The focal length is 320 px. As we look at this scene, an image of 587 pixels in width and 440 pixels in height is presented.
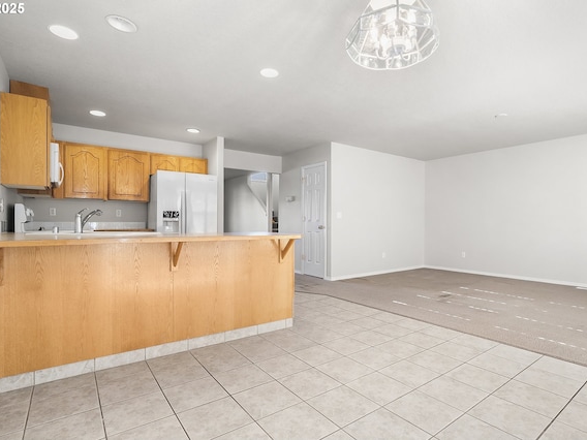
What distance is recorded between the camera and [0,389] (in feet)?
6.72

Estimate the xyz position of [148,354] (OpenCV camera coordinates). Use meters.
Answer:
(-1.12, 1.04, 2.53)

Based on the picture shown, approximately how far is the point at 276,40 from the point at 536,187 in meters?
5.69

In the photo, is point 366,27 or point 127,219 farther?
point 127,219

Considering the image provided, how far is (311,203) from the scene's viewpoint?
647 centimetres

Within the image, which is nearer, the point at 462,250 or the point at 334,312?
the point at 334,312

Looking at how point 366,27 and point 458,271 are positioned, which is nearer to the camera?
point 366,27

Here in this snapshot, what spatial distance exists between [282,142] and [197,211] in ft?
6.57

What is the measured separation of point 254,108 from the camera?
168 inches

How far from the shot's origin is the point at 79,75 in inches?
133

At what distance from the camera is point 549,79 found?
3.18 metres

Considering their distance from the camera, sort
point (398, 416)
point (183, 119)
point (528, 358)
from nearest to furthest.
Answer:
1. point (398, 416)
2. point (528, 358)
3. point (183, 119)

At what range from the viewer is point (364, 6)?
219 centimetres

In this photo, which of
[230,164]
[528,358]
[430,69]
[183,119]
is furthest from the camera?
[230,164]

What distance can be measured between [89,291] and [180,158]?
12.5 feet

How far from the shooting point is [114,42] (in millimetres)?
2752

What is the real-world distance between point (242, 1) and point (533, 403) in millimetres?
3145

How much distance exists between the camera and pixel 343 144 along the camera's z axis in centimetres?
613

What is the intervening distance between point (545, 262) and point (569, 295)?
1.25 meters

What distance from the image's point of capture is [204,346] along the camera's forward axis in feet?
9.14

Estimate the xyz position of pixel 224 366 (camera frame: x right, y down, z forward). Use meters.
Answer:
(-0.51, 1.08, 2.40)

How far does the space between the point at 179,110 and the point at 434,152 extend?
514cm

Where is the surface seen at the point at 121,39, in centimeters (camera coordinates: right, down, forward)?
(-141, -149, 271)
